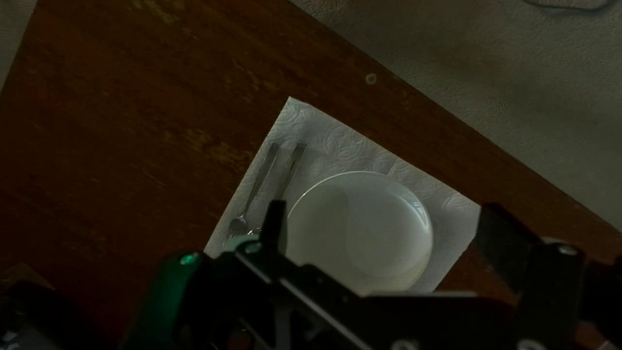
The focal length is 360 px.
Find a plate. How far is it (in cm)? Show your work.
Position in the image: (362, 228)
Edges: (300, 198), (427, 262)
Size in the image = sqrt((427 - 300)**2 + (262 - 198)**2) = 142 px
True size ~ 22.1 cm
Distance = focal length * true size / size in the image = 360 * 22.1 / 142 = 56.0 cm
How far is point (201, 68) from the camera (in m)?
0.481
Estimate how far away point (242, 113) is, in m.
0.498
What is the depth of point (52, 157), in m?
0.518
